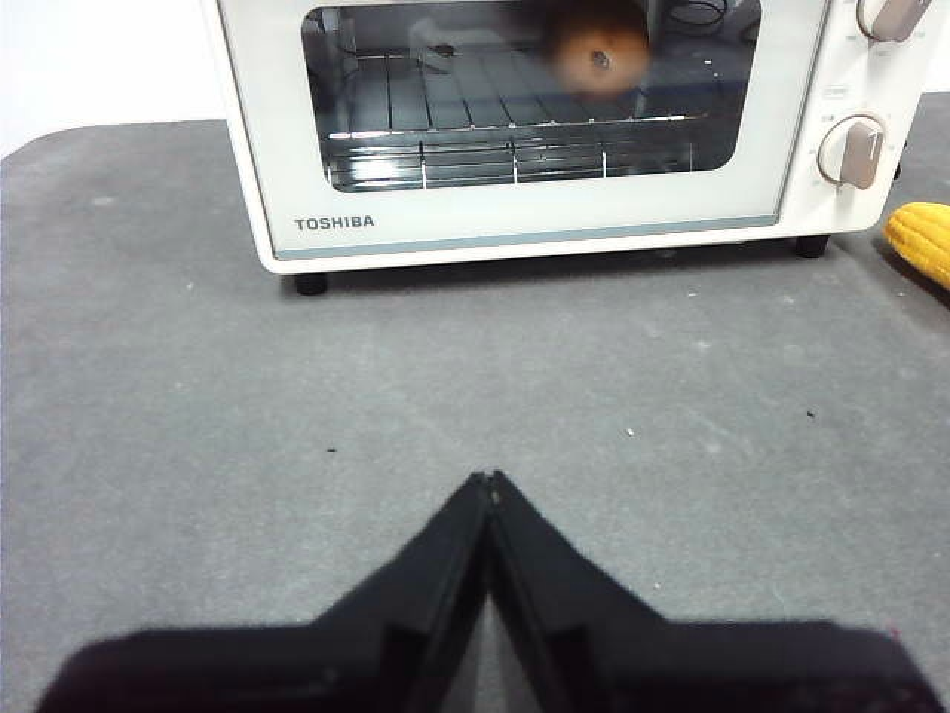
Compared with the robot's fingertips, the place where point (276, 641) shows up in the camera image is lower.
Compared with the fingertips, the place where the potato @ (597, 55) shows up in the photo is higher.
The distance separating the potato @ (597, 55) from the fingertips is 28.4 cm.
